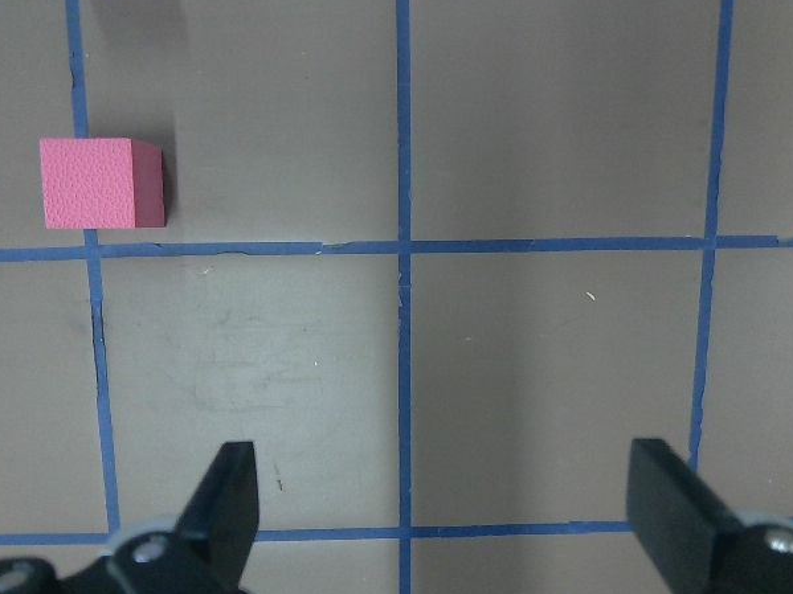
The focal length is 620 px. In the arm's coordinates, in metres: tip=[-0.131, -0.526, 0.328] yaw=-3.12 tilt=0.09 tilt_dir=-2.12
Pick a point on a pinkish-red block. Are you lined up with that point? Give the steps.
Pinkish-red block: pixel (102, 183)
Going straight down, the gripper lands at: (402, 294)
Error right in the image ≈ -0.199 m
Error up in the image ≈ 0.086 m
Image right, in the arm's axes = (cos(yaw), sin(yaw)) = (cos(-3.12), sin(-3.12)) = (-1.000, -0.022)
Image up, in the arm's axes = (-sin(yaw), cos(yaw)) = (0.022, -1.000)
Move = error right × image right + error up × image up = -0.199 × (-1.000, -0.022) + 0.086 × (0.022, -1.000) = (0.201, -0.082) m
New position = tip + move = (-0.131, -0.526) + (0.201, -0.082) = (0.070, -0.608) m
Distance to move = √(0.201² + (-0.082)²) = 0.217 m
Lined up (within 0.02 m)? 0.217 ≥ 0.02, so no
